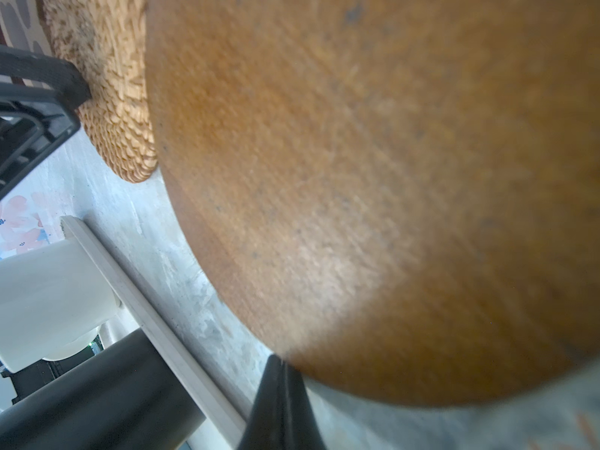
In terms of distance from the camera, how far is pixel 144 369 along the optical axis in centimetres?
14.8

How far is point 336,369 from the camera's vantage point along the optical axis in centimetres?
6.5

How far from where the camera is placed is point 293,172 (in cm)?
5.3

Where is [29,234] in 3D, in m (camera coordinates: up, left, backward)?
(-0.021, 0.642, -0.548)

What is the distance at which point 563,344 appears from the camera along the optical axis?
36 mm

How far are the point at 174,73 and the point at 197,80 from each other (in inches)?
0.40

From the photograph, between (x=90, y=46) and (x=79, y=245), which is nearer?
(x=90, y=46)

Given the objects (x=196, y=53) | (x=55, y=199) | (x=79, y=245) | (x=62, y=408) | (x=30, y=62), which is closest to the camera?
(x=196, y=53)

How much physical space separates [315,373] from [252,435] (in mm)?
21

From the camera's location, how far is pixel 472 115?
0.034 metres

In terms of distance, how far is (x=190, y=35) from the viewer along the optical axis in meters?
0.058

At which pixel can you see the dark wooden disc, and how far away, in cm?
(408, 175), 4.1 cm

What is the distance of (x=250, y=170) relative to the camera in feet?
0.199

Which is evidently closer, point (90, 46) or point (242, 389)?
point (90, 46)

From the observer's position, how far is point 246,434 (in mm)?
60

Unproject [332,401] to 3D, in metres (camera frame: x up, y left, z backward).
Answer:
(-0.057, -0.011, -0.088)

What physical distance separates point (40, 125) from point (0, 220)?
67.8cm
